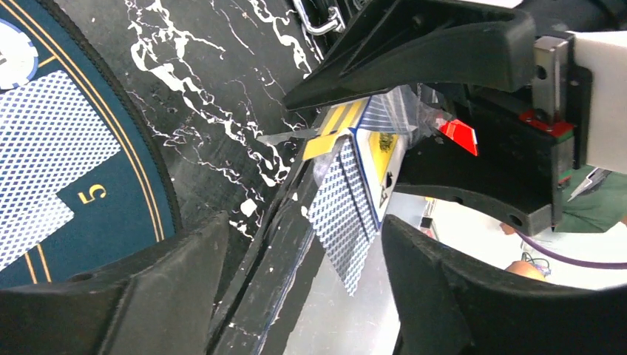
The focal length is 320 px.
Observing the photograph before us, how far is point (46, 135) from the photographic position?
0.665 feet

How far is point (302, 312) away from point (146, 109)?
0.342 m

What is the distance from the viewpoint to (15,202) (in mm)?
194

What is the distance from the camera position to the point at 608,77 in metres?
0.105

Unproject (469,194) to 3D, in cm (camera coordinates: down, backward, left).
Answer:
(0.7, -17.1, -8.7)

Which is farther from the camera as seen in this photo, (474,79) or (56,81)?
(56,81)

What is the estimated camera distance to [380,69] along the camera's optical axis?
0.461ft

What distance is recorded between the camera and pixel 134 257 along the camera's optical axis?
93 mm

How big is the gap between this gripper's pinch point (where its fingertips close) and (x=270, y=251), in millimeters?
263

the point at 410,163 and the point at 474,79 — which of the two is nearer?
the point at 474,79

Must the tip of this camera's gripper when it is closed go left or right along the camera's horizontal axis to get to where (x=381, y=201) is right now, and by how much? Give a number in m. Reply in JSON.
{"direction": "right", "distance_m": 0.041}

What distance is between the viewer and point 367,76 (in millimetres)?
146

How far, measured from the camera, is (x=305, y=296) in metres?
0.461

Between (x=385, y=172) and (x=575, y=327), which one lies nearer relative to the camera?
(x=575, y=327)

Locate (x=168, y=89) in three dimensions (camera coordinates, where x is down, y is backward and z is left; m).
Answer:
(-0.077, -0.270, 0.118)

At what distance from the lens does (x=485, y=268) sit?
83 millimetres

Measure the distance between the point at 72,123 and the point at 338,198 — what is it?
19.4 centimetres

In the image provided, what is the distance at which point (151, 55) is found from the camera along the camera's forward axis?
25.5 centimetres

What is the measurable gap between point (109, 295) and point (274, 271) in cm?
35.8

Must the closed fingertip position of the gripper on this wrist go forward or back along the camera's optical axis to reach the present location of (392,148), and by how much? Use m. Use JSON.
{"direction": "forward", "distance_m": 0.033}

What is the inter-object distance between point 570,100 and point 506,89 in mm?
35

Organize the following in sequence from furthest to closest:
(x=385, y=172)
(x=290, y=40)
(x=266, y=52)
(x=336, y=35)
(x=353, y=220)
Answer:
(x=336, y=35) → (x=290, y=40) → (x=266, y=52) → (x=385, y=172) → (x=353, y=220)

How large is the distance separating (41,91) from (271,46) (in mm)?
227

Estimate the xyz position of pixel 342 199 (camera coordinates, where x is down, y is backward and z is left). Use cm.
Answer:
(0.8, -13.7, -1.5)

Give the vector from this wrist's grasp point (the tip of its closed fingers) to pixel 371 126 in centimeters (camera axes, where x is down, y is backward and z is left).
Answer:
(-4.3, -0.3, -3.3)

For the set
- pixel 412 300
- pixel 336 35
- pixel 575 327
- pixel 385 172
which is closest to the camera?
pixel 575 327
